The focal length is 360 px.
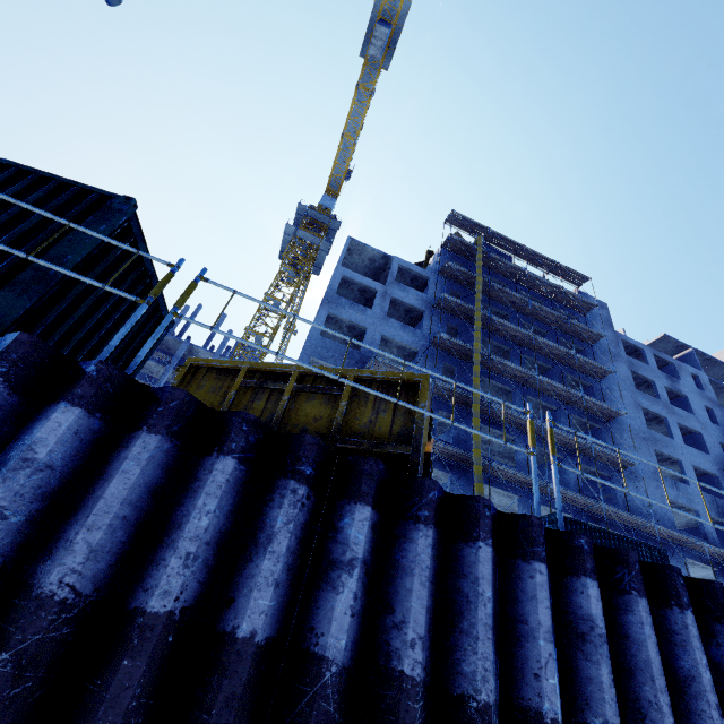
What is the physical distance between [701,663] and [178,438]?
14.3ft

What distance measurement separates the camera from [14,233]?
388 centimetres

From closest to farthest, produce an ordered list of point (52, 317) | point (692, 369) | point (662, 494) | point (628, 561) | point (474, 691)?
1. point (474, 691)
2. point (628, 561)
3. point (52, 317)
4. point (662, 494)
5. point (692, 369)

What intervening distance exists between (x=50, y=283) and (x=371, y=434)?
12.3 feet

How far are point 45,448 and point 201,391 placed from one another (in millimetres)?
3032

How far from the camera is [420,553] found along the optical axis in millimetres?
2537

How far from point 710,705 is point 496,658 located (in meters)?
1.81

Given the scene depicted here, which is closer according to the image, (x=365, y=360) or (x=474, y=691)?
(x=474, y=691)

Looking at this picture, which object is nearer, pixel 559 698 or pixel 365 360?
pixel 559 698

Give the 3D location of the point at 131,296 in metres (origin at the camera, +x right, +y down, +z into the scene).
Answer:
(-1.99, -0.56, 3.13)

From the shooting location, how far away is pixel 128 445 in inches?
90.5

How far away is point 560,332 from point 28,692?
121 ft

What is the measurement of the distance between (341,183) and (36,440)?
5372cm

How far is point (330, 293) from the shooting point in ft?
83.8

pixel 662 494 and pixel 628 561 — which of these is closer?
pixel 628 561

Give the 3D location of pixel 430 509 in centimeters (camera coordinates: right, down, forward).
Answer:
(52, 112, 273)

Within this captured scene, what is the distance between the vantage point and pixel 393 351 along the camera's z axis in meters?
27.2

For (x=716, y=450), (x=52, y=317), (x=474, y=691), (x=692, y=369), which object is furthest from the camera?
(x=692, y=369)

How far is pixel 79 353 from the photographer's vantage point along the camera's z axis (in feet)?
14.9

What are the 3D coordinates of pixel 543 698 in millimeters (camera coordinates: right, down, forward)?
(1174, 2175, 2340)

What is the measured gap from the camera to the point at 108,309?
4848 mm

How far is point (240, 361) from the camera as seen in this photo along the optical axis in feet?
17.3

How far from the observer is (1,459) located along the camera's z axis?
2090mm
